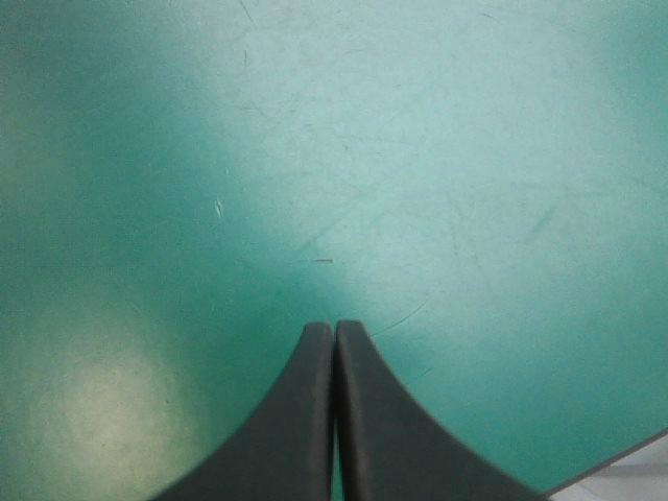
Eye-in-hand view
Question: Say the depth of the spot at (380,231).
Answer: 231 mm

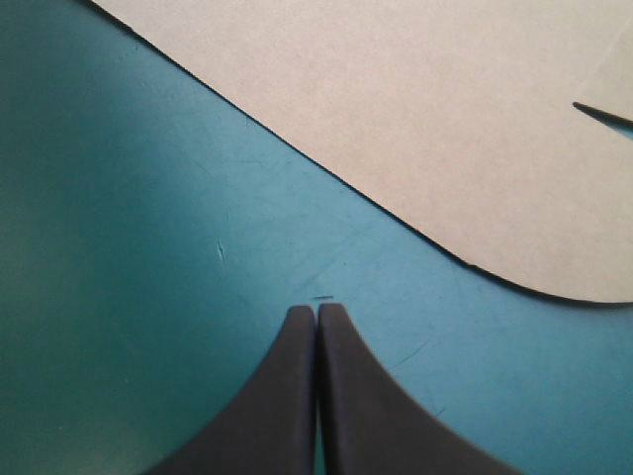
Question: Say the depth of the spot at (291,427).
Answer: 69 mm

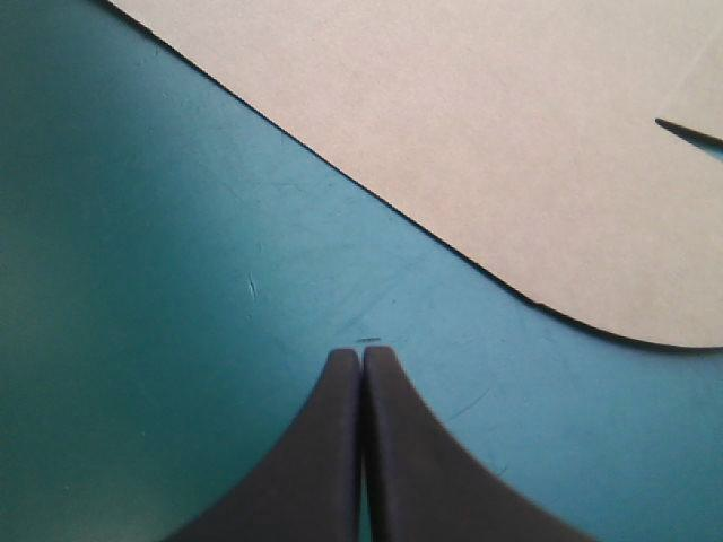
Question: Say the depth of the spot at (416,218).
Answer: 233 mm

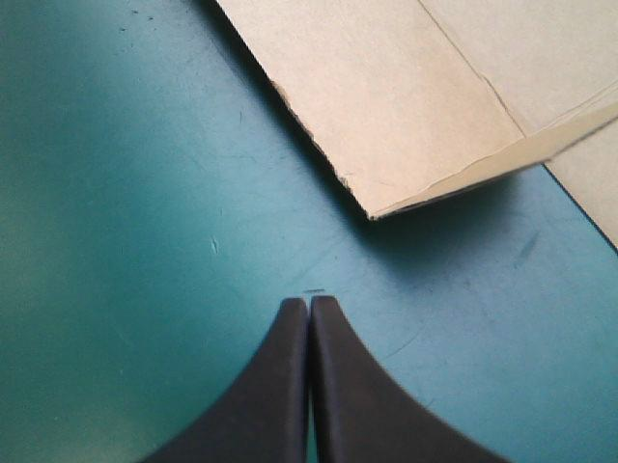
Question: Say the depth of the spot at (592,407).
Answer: 198 mm

